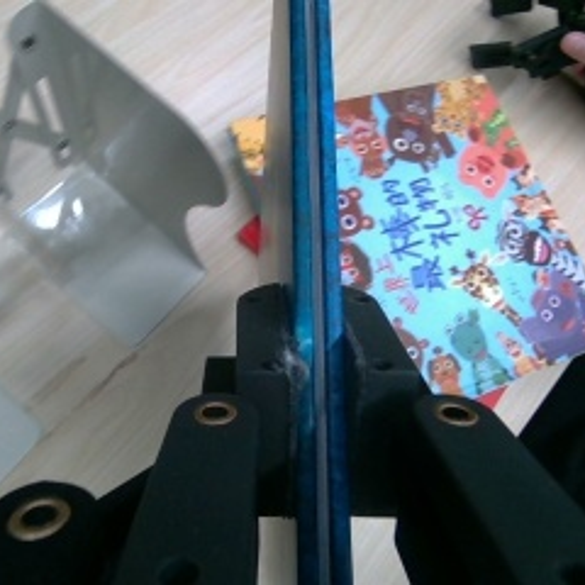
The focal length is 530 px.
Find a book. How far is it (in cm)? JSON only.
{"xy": [461, 257], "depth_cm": 43.0}
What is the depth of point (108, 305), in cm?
40.0
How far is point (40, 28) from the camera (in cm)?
28.1
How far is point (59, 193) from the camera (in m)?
0.417
